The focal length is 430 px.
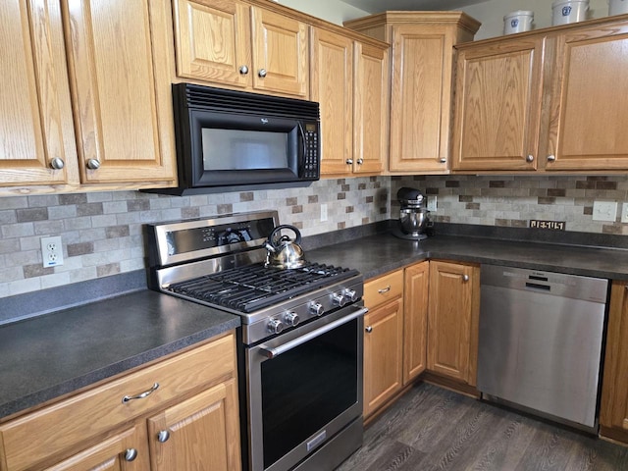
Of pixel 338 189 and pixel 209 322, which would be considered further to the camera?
pixel 338 189

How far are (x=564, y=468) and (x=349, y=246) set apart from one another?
5.00 ft

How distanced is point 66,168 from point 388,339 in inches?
66.1

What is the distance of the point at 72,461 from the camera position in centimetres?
110

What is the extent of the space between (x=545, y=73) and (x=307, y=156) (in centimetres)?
138

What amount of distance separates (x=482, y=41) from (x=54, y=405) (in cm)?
258

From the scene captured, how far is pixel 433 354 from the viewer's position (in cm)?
261

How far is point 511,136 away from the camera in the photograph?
2.43m

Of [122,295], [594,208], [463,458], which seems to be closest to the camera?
[122,295]

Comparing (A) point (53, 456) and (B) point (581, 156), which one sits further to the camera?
(B) point (581, 156)

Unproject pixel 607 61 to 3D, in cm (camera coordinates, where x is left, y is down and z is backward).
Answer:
(-144, -85, -212)

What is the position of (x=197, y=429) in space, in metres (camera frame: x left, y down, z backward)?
(0.37, 0.62, -1.38)

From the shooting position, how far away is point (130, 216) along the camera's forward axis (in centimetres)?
176

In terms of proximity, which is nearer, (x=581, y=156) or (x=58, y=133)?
(x=58, y=133)

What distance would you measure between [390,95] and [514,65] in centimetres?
68

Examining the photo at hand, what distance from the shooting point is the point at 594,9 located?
93.2 inches

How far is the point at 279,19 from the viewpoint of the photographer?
72.8 inches

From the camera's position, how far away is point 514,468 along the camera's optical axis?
1.99 m

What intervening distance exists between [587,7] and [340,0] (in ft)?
4.34

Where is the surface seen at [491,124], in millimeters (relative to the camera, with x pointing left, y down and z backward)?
(-1014, -638, -2486)

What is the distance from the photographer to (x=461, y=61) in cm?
252

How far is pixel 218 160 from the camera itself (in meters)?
1.65

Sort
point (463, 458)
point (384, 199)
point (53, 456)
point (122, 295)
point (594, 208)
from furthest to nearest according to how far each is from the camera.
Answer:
point (384, 199) > point (594, 208) > point (463, 458) > point (122, 295) > point (53, 456)
